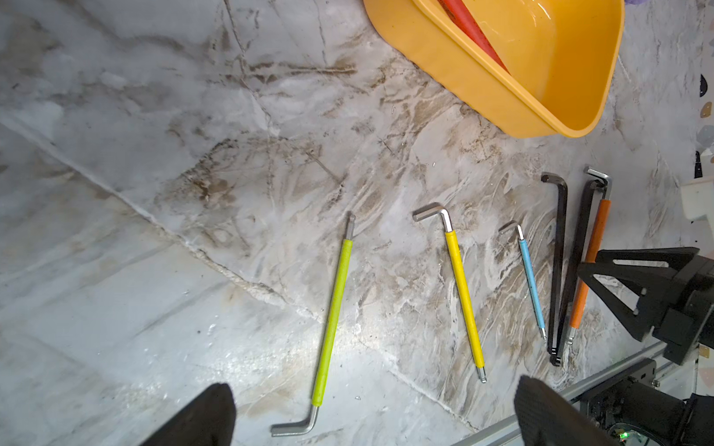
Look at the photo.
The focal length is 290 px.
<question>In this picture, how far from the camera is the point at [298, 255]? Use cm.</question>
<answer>22.2 cm</answer>
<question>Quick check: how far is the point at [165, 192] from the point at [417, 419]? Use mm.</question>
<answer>271 mm</answer>
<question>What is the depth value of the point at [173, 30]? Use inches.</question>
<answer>7.4 in</answer>
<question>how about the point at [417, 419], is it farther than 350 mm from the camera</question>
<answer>Nope</answer>
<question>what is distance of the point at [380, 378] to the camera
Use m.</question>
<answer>0.254 m</answer>
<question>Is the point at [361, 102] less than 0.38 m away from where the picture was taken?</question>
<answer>Yep</answer>
